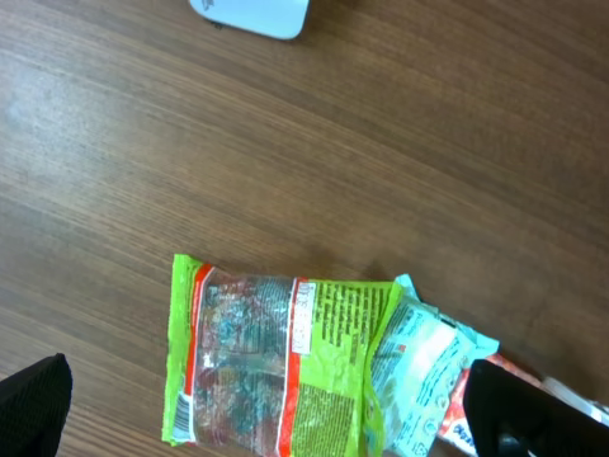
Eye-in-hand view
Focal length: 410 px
Prompt: Is the spot at pixel <358, 95> in excess of 5.4 inches from the lens?
Response: yep

Prompt: Less than 20 inches between the lens and the spot at pixel <345, 56>?
Response: yep

Prompt: Depth of the spot at pixel <449, 271> from the viewer, in inches?
Response: approx. 13.2 inches

Prompt: how far away is the spot at pixel <220, 108> from the camera in this shot
Answer in inches.
Response: approx. 12.6 inches

